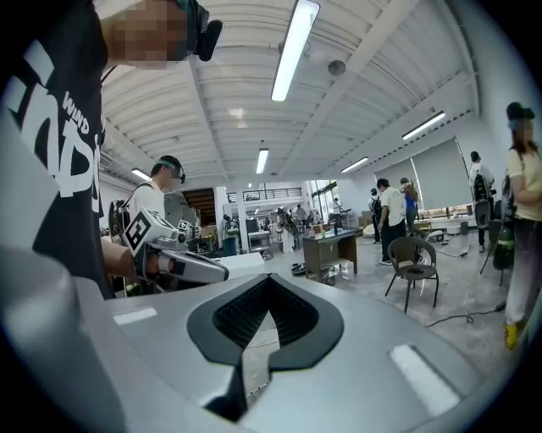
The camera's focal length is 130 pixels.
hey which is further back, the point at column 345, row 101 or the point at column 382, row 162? The point at column 382, row 162.
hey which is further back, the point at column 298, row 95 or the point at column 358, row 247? The point at column 358, row 247.
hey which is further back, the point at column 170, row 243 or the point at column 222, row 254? The point at column 222, row 254.
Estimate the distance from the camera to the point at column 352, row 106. 5.5 feet.
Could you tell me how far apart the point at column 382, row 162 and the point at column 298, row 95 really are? 14.5 feet.
